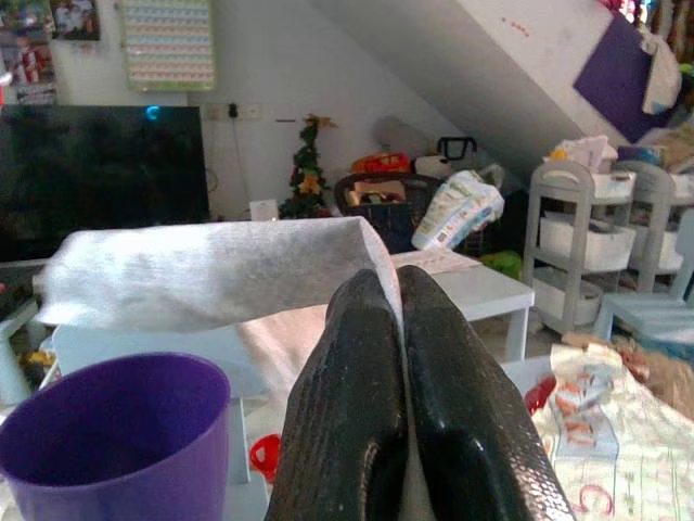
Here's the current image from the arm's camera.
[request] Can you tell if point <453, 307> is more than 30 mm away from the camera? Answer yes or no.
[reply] yes
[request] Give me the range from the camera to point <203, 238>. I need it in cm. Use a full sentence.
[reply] The distance between the lens and point <203, 238> is 10.3 cm.
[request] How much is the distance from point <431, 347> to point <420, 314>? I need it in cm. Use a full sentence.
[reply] In the real scene, point <431, 347> and point <420, 314> are separated by 0.8 cm, point to point.
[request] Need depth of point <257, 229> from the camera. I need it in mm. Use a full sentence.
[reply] The distance from the camera to point <257, 229> is 100 mm.
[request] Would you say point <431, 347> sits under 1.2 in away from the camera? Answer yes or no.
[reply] no
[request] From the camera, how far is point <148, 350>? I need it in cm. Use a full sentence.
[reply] The z-distance from the camera to point <148, 350> is 79.6 cm.
